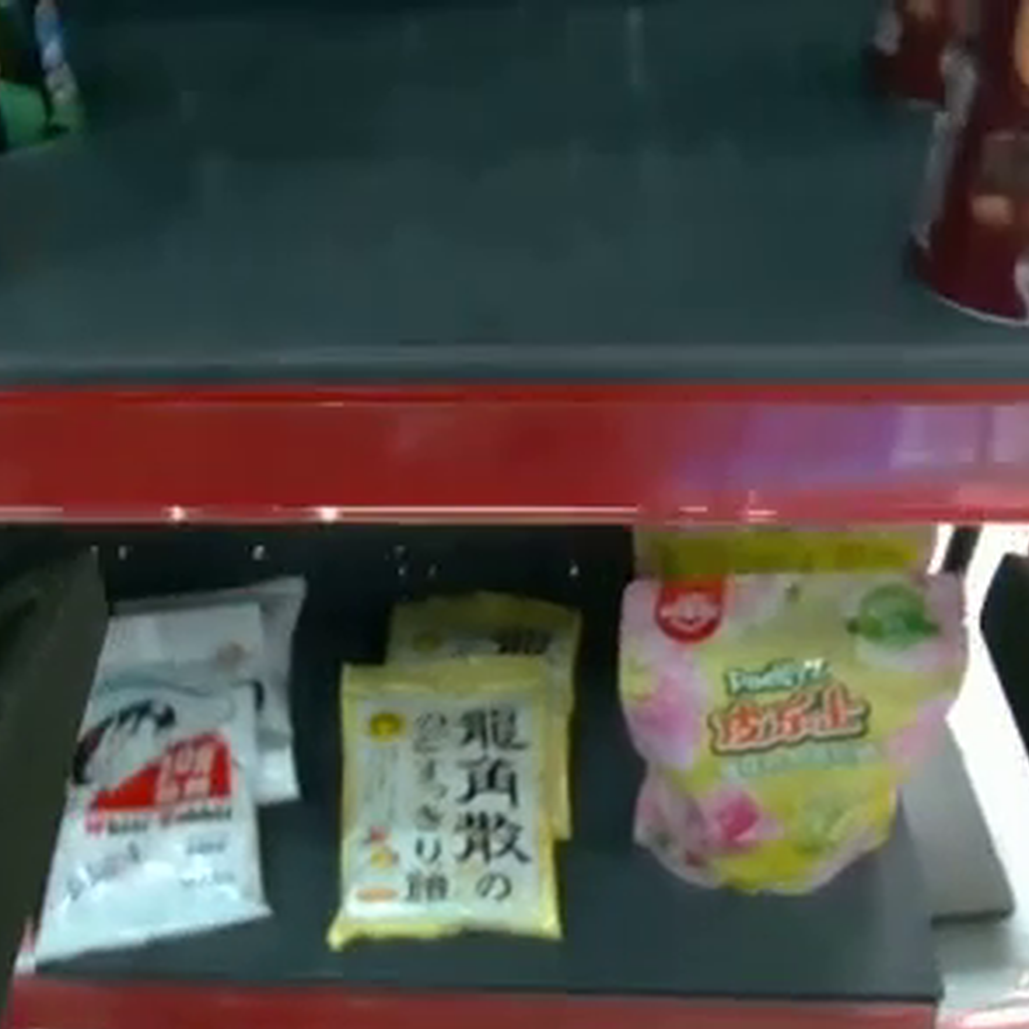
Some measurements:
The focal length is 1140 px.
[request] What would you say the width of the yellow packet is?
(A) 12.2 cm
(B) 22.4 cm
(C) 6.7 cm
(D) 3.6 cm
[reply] A
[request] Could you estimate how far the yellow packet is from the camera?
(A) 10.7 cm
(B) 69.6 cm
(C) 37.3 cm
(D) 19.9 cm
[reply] B
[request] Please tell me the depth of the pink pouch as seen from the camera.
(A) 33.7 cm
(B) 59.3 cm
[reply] B
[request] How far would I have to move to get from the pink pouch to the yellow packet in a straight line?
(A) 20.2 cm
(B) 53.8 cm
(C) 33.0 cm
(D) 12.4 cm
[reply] A
